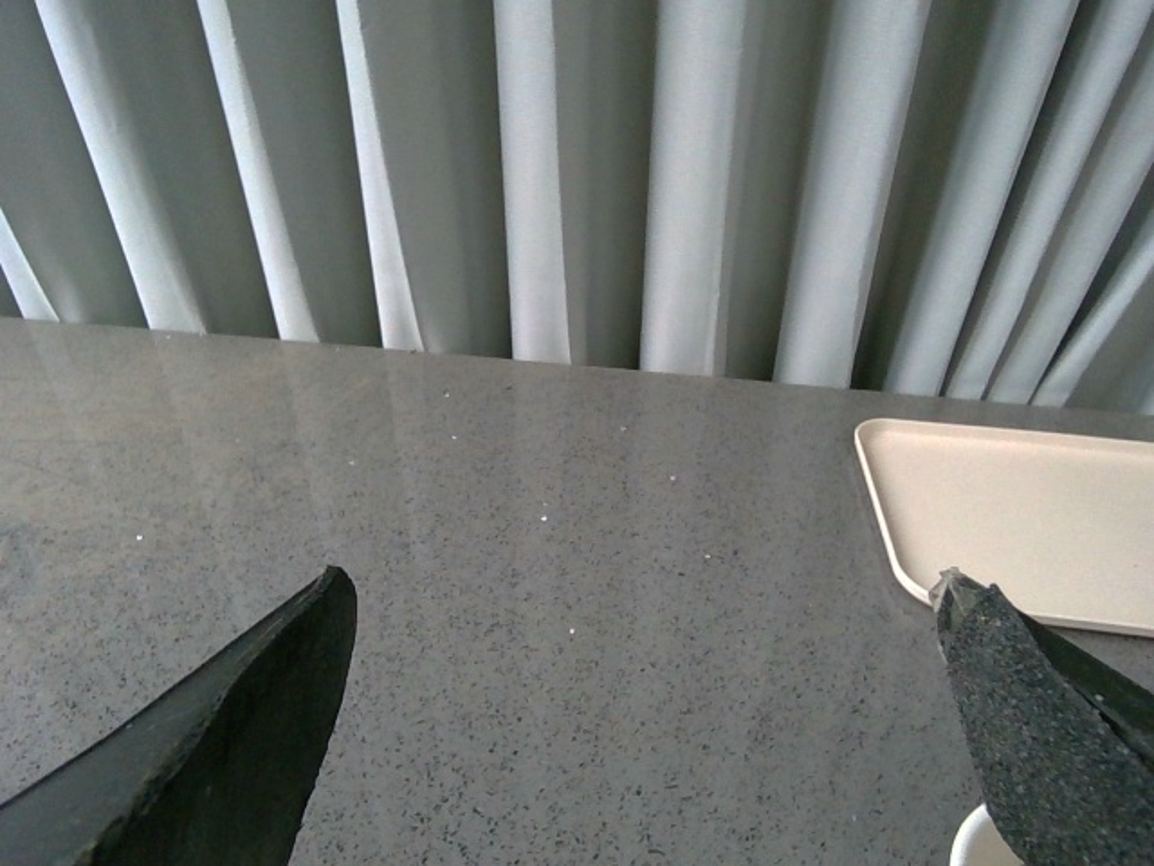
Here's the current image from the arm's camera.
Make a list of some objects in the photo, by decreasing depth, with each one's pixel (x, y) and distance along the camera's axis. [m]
- light gray curtain: [931, 197]; 0.597 m
- beige plastic tray: [1062, 524]; 0.503 m

